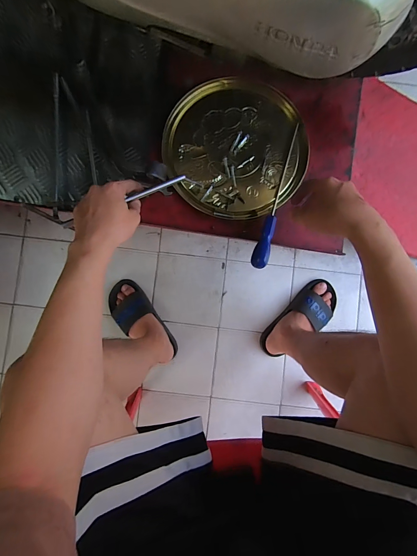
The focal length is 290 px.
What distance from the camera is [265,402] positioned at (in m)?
0.823

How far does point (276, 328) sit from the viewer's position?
78.2cm

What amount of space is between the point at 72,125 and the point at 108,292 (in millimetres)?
441

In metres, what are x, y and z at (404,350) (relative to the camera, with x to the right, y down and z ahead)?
(0.197, 0.073, 0.293)

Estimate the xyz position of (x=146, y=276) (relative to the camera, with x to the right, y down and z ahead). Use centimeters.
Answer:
(-18.1, -0.3, 85.4)

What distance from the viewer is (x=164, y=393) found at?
837 millimetres

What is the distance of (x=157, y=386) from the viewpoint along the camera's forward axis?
83.6 cm

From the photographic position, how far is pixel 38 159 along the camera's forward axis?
546 mm

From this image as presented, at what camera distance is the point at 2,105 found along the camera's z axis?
0.563m

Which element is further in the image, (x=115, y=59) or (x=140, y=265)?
(x=140, y=265)

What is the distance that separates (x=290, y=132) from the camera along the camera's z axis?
538 millimetres

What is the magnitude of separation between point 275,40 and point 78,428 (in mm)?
414

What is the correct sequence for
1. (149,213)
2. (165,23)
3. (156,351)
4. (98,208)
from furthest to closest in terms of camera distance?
1. (156,351)
2. (149,213)
3. (98,208)
4. (165,23)

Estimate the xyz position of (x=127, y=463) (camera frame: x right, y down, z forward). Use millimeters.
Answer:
(-94, 215, 338)

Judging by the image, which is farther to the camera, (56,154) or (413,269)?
(56,154)

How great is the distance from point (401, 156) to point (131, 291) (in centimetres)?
83.3

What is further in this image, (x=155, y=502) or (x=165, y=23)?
(x=155, y=502)

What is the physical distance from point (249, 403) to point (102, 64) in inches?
33.68

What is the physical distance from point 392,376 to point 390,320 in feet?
0.193

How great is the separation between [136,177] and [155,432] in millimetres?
430

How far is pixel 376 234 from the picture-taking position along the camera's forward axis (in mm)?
313

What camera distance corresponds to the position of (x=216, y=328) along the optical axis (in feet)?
2.755

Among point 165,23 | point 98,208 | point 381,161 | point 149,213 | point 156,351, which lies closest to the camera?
point 165,23
